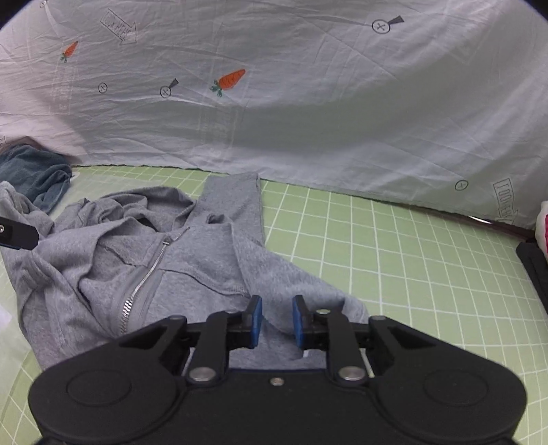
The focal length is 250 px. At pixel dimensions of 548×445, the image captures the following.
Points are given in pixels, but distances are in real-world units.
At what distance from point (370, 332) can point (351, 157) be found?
0.398 m

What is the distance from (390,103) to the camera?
338 millimetres

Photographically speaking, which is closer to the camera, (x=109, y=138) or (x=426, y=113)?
(x=426, y=113)

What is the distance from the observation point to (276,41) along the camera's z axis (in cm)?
32.4

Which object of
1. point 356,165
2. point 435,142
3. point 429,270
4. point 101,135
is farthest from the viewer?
point 101,135

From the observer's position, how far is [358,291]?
0.944 feet

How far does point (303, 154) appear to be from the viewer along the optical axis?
451mm

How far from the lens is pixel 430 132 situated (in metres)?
0.348

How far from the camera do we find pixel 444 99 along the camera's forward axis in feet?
0.987

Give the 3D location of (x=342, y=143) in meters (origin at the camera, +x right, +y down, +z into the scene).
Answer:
(0.110, -0.164, 0.416)

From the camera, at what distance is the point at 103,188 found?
16.71 inches

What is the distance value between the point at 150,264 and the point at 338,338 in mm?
169

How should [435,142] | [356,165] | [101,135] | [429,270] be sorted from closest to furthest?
[429,270] < [435,142] < [356,165] < [101,135]

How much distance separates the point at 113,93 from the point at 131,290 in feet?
1.711

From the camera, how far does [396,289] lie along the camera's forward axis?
29.2 cm

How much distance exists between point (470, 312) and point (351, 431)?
1.109 ft

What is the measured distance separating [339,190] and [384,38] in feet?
0.925

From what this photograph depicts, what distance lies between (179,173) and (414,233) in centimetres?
45.4

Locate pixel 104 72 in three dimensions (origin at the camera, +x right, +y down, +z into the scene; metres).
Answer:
(-0.398, -0.377, 0.385)

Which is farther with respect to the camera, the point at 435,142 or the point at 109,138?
the point at 109,138

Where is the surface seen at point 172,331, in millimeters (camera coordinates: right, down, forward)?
(-36, 32, 77)

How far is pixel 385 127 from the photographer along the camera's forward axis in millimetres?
372

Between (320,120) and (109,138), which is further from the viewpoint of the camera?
(109,138)
